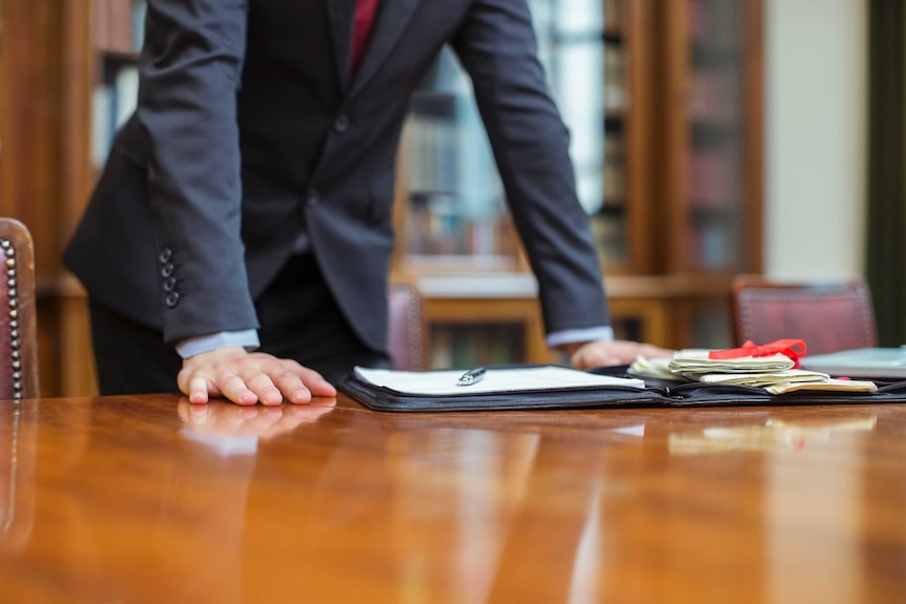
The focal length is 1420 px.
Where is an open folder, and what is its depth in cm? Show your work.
Position in the image: (486, 389)
Opposite edges: (341, 389), (643, 387)
Apparent size = √((643 - 341)² + (389 - 387)²) = 302 px
Real size ≈ 25.2 cm
Depth = focal length · real size / apparent size = 1420 · 25.2 / 302 = 118.5 cm
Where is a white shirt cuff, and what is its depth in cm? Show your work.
Position in the image: (219, 341)
Opposite edges: (177, 348), (256, 336)
Apparent size = √((256 - 177)² + (348 - 336)²) = 80 px
Real size ≈ 7.7 cm
Depth = focal length · real size / apparent size = 1420 · 7.7 / 80 = 136.7 cm
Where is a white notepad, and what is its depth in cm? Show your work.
Position in the image: (492, 380)
Opposite edges: (359, 378), (641, 380)
Apparent size = √((641 - 359)² + (380 - 378)²) = 282 px
Real size ≈ 24.9 cm
Depth = focal length · real size / apparent size = 1420 · 24.9 / 282 = 125.4 cm
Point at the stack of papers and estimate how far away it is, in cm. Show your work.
Position in the image: (743, 372)
Opposite edges: (630, 366), (876, 387)
Apparent size = √((876 - 630)² + (387 - 366)²) = 247 px
Real size ≈ 21.6 cm
Depth = focal length · real size / apparent size = 1420 · 21.6 / 247 = 124.2 cm
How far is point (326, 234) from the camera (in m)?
1.660
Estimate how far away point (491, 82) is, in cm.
174.8
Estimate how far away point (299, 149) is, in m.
1.636
